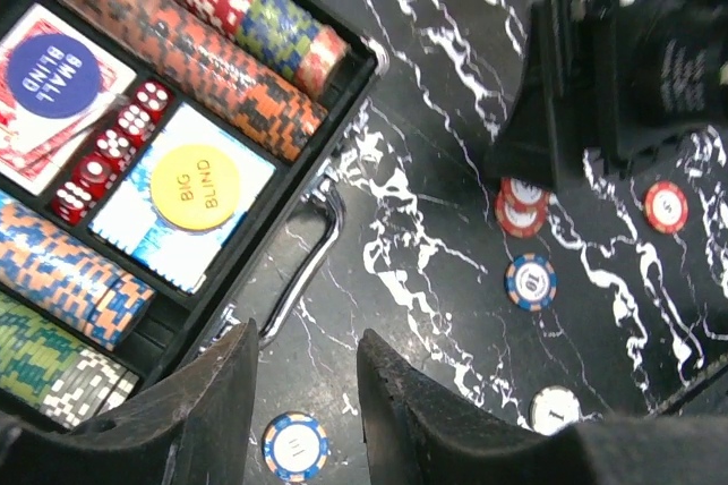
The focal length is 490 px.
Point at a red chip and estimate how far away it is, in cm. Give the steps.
Location: (665, 201)
Edge pixels: (666, 180), (666, 232)
Apparent span = 232 - 180 = 52 px
Real span: about 4.2 cm
Distance = focal length * real span / apparent span = 490 * 4.2 / 52 = 39.6 cm
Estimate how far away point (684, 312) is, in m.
0.377
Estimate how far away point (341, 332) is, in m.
0.318
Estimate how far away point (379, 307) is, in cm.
32.5
